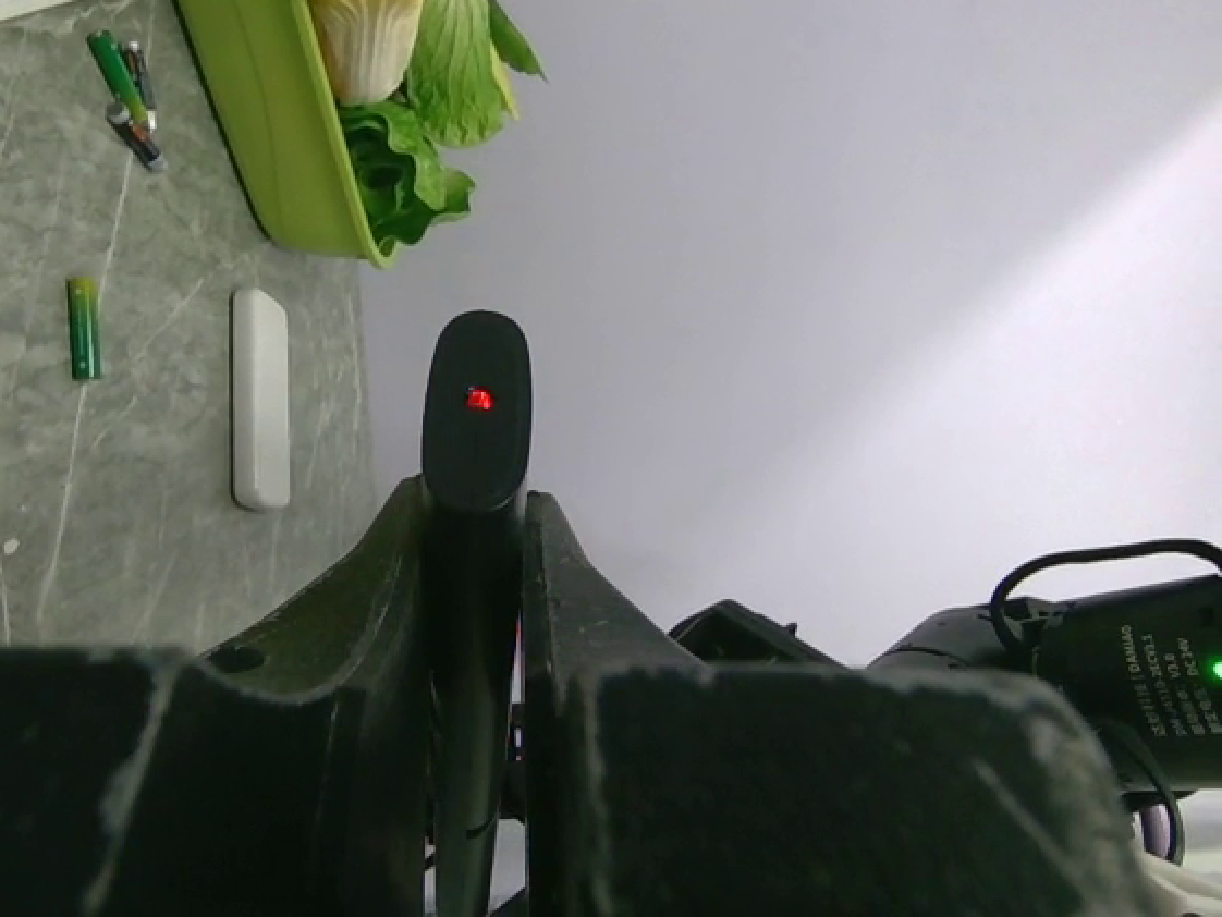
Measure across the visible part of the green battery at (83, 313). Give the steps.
True span ≈ 4.3 cm
Edge pixels: (81, 277), (87, 379)
Apparent span = √((87 − 81)² + (379 − 277)²) = 102 px
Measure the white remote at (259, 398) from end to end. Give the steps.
True span ≈ 13.4 cm
Edge pixels: (257, 290), (262, 508)
Apparent span = √((262 − 257)² + (508 − 290)²) = 218 px
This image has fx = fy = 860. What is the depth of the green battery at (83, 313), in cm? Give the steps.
Depth = focal length × true span ÷ apparent span = 860 × 4.3 ÷ 102 = 36.3 cm
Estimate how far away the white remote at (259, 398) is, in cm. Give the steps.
Depth = focal length × true span ÷ apparent span = 860 × 13.4 ÷ 218 = 52.9 cm
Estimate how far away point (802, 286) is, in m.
0.834
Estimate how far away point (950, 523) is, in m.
0.819
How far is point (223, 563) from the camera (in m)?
0.478
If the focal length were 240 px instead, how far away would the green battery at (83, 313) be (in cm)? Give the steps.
Depth = focal length × true span ÷ apparent span = 240 × 4.3 ÷ 102 = 10.1 cm
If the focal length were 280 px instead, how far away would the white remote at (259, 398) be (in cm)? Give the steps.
Depth = focal length × true span ÷ apparent span = 280 × 13.4 ÷ 218 = 17.2 cm
